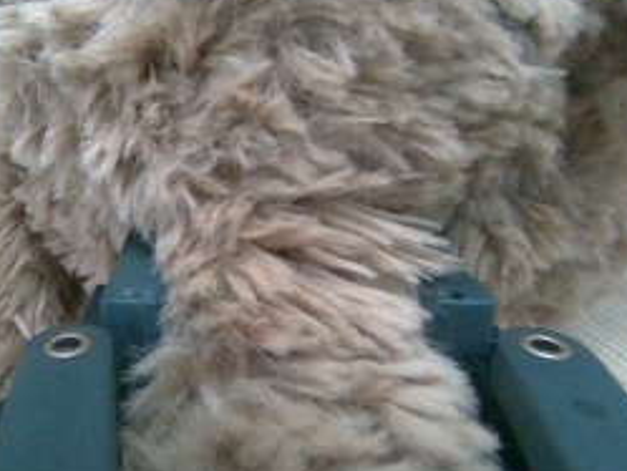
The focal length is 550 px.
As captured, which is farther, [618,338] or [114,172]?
[618,338]

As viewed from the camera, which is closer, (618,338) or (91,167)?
(91,167)

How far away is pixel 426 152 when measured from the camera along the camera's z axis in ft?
0.268

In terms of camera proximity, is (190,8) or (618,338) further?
(618,338)

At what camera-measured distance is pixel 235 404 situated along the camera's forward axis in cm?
6.9

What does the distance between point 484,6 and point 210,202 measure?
1.89 inches

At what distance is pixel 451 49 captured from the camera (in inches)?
3.19

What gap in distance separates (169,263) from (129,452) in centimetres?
2.6

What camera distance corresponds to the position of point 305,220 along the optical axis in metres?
0.080

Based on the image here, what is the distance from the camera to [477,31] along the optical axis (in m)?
0.082

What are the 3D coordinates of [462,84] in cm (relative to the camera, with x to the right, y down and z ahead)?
(2.1, -2.2, 8.3)

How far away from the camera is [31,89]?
0.293 feet

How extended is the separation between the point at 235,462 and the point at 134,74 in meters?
0.057

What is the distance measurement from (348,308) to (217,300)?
0.018 meters

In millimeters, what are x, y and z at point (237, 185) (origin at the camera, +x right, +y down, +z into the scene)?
(-11, -7, 80)

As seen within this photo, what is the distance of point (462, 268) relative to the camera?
0.084 metres

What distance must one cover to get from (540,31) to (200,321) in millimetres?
64

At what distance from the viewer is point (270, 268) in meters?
0.077

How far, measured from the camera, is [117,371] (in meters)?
0.068

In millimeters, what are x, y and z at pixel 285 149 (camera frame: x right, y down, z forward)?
(-4, -13, 80)
